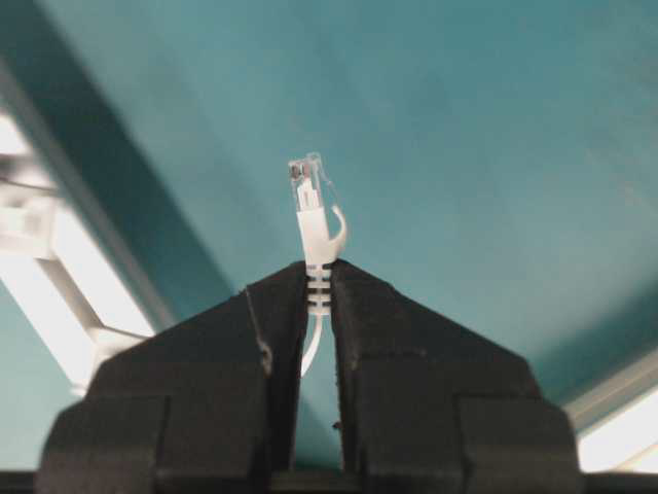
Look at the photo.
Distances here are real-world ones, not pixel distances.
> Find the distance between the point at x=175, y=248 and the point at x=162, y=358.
It's about 0.151 meters.
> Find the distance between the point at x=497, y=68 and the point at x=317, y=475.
It's about 0.185 meters.
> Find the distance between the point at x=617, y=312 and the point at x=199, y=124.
It's about 0.163 meters.
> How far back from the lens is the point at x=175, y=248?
0.234 meters from the camera.
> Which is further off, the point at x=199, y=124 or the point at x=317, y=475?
The point at x=199, y=124 is more distant.
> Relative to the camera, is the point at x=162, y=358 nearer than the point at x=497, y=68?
Yes.
